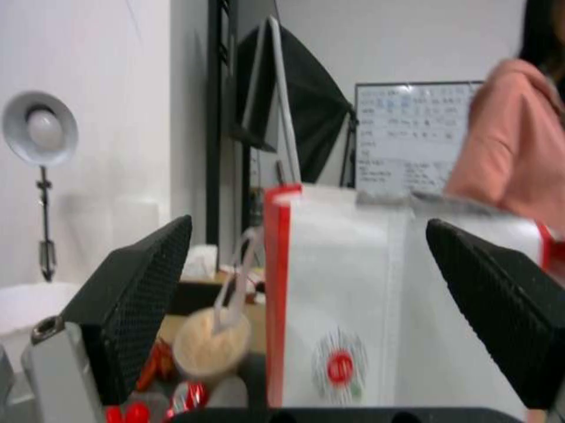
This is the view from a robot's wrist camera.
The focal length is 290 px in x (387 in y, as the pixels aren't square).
greater camera distance (pixel (489, 23), the bag at (353, 305))	pixel (489, 23)
pixel (483, 388) distance from viewpoint	20.3 cm
larger camera distance pixel (258, 372) or pixel (424, 76)	pixel (424, 76)
pixel (302, 140) camera range	133.7 cm
pixel (21, 267) → the bag at (353, 305) length	117.7 cm
